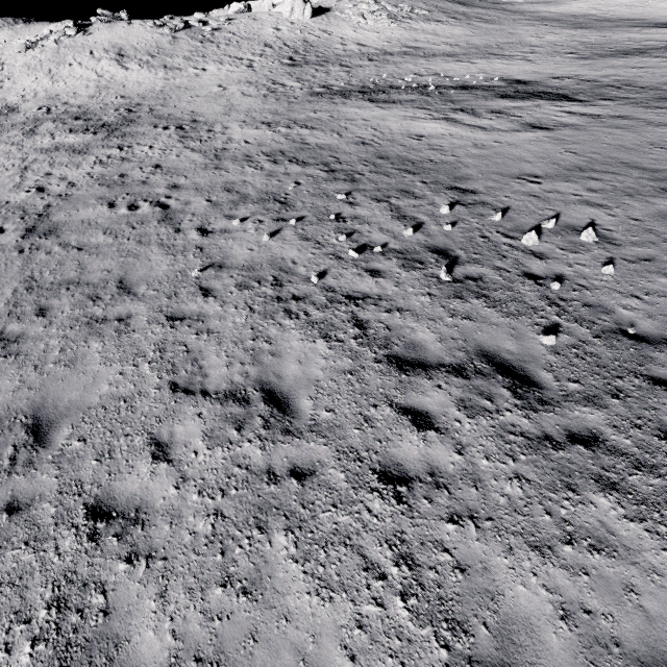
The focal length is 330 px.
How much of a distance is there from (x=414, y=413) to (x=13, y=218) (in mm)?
16201

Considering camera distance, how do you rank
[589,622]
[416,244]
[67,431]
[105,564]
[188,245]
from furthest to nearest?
[188,245] → [416,244] → [67,431] → [105,564] → [589,622]

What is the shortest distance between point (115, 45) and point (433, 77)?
1448 inches

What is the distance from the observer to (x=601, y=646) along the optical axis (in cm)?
332

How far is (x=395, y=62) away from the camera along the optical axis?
3300 cm

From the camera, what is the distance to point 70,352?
7.06 m

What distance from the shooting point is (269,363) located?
6.40m

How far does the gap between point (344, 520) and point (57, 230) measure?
13.4m

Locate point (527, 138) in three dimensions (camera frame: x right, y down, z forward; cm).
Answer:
(865, -869, 1484)

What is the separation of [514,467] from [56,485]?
21.9ft

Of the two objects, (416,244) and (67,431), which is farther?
(416,244)

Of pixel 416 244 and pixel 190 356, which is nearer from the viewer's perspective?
pixel 190 356

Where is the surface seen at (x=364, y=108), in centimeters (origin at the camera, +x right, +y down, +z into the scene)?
(193, -1407, 2089)

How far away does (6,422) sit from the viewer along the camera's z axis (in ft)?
19.3

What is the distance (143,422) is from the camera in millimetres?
5664

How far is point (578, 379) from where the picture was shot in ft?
18.4

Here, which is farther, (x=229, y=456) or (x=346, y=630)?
(x=229, y=456)

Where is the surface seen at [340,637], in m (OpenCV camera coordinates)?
(0.07, 3.21, 3.52)

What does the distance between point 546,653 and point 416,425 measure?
8.87 feet

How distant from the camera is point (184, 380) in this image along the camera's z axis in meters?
6.25

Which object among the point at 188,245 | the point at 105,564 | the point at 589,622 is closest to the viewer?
the point at 589,622

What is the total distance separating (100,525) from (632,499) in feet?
22.9

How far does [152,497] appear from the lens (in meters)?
4.74
